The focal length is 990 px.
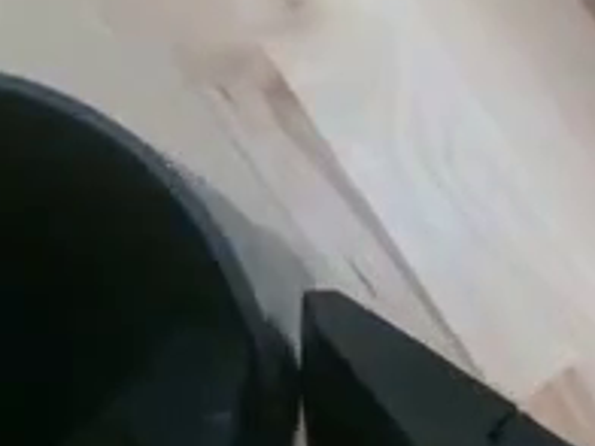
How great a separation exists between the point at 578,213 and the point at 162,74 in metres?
0.126

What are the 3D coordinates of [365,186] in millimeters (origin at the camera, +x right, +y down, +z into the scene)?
(19, -11, 287)

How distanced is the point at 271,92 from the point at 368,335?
20.0cm

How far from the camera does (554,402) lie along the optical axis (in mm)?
282

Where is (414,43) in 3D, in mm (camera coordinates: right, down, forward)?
(33, -53, 294)

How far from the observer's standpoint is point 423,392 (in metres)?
0.082

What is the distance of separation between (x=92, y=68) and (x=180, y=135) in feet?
0.091

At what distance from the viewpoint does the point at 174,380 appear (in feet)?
0.270

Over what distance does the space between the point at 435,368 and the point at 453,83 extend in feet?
0.708

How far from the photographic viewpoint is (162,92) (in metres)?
0.242

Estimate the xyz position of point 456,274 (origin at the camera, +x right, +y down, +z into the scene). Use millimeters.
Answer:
(43, 14, 286)

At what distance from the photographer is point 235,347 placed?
0.090 meters

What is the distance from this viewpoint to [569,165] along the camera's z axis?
29.3cm

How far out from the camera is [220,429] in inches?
2.92

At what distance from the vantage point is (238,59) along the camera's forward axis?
29.0 cm

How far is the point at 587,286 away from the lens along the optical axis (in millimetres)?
288
